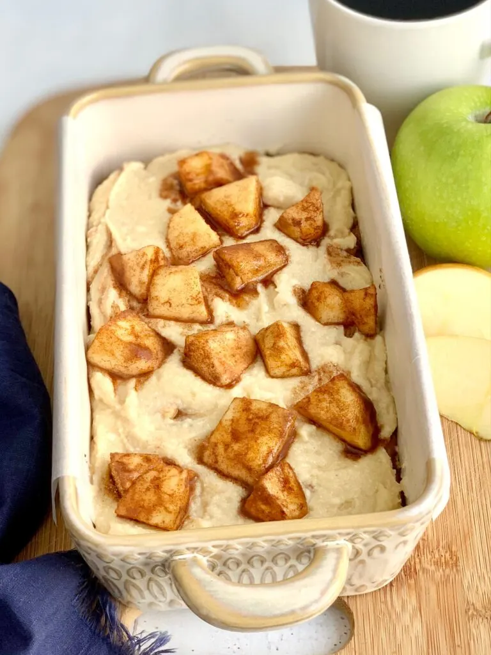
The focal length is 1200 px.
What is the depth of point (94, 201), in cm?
57.4
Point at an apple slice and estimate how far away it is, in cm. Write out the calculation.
Location: (248, 439)
Edge pixels: (209, 467), (290, 410)
Span in the image = √((290 - 209)² + (467 - 410)²) = 99 px
Physical span ≈ 3.9 cm
Distance = focal length · physical span / span in the image = 1200 · 3.9 / 99 = 47.3 cm
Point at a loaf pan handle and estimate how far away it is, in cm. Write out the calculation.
Location: (264, 596)
Edge pixels: (183, 600), (343, 584)
Span in the image = √((343 - 183)² + (600 - 584)²) = 161 px
Physical span ≈ 5.6 cm
Distance = focal length · physical span / span in the image = 1200 · 5.6 / 161 = 41.7 cm
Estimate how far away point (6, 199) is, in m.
0.63
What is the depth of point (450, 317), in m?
0.55
